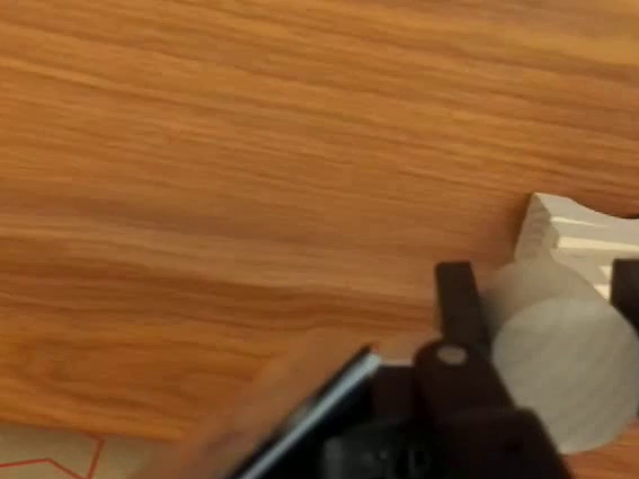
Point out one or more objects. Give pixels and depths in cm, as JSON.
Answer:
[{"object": "cylinder", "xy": [571, 372], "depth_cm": 14.6}, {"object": "tower", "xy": [612, 230], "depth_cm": 29.8}]

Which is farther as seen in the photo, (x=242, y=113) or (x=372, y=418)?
(x=242, y=113)

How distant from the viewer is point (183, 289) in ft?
1.139

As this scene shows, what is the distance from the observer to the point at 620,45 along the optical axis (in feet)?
0.994

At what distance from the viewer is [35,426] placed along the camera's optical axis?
389 mm

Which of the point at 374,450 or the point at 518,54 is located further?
the point at 518,54

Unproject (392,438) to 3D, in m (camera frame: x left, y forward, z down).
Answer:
(-0.011, 0.119, 0.029)

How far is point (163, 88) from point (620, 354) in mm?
219

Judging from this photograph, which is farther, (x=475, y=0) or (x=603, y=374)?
(x=475, y=0)

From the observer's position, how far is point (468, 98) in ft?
1.027

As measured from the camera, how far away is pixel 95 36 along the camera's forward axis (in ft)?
1.020

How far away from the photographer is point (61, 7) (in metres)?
0.308

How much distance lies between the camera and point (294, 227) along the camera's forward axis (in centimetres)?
33.5

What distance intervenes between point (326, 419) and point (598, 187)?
0.804ft

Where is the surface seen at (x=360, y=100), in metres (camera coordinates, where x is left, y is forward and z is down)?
(-0.016, 0.315, -0.053)

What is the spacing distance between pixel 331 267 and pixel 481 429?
0.243 meters

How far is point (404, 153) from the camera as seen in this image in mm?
322

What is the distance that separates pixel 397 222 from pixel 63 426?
0.171 m
